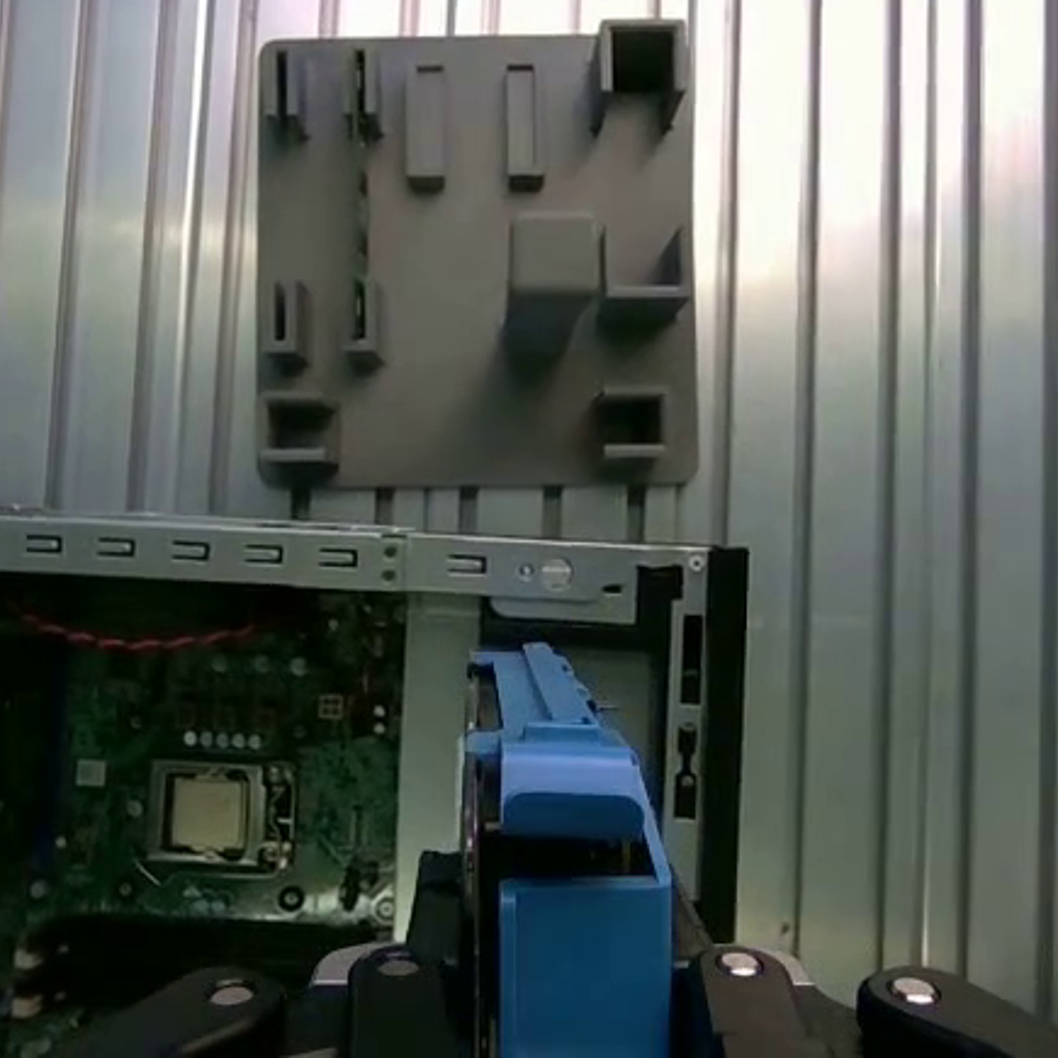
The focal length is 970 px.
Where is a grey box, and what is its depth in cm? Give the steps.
Location: (475, 207)
Endpoints: (471, 40), (478, 485)
Span in pixels = sqrt((478 - 471)^2 + (485 - 40)^2) = 445 px
Real span: about 21.3 cm
Depth = focal length * real span / span in pixels = 970 * 21.3 / 445 = 46.4 cm
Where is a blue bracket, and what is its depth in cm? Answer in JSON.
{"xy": [582, 937], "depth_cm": 11.2}
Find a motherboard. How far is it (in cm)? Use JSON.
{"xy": [134, 779], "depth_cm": 42.9}
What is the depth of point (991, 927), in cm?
44.7
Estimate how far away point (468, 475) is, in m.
0.45
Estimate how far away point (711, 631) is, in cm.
28.6
